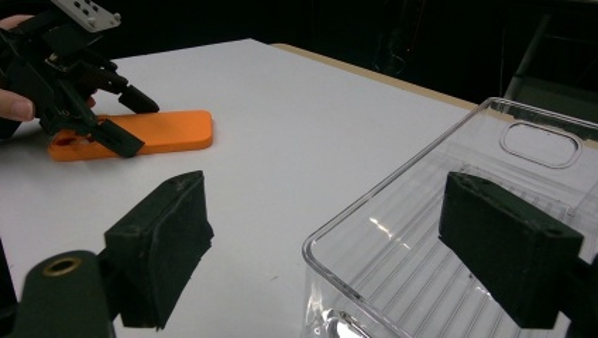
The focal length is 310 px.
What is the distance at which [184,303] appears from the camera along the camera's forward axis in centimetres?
18.1

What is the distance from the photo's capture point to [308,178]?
0.939 ft

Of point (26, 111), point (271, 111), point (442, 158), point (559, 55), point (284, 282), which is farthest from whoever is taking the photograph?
point (559, 55)

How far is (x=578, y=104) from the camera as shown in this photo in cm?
130.9

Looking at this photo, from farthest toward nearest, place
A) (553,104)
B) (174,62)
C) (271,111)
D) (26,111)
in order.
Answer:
1. (553,104)
2. (174,62)
3. (271,111)
4. (26,111)

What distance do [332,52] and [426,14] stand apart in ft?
1.990

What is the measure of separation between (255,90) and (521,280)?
0.428 m

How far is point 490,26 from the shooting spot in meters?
1.533

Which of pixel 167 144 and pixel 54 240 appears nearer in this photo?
pixel 54 240

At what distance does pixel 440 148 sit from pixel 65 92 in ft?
1.005

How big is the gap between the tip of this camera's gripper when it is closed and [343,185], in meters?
0.171

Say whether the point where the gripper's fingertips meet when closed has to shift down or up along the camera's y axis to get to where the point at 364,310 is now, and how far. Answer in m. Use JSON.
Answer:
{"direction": "down", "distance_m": 0.043}

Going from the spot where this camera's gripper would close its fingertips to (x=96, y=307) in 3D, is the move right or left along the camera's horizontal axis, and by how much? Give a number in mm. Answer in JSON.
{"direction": "left", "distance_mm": 39}

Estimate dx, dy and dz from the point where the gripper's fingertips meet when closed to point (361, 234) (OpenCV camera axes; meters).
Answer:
(0.027, 0.031, 0.061)

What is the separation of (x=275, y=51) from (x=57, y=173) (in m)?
0.469

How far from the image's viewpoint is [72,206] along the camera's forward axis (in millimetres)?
243

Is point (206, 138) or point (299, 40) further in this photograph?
point (299, 40)

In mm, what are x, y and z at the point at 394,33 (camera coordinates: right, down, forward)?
(594, -840, 1891)

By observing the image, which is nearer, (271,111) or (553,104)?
(271,111)

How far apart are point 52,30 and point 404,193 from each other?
0.303 metres

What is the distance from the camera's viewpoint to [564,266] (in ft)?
0.214

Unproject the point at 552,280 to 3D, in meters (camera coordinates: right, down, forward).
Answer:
(0.056, 0.025, 0.067)

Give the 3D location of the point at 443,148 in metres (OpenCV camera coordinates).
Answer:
(0.104, -0.014, 0.218)

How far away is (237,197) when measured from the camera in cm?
26.0

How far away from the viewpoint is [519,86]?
142.5cm

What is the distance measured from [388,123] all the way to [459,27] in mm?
1596

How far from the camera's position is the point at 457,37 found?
5.348ft
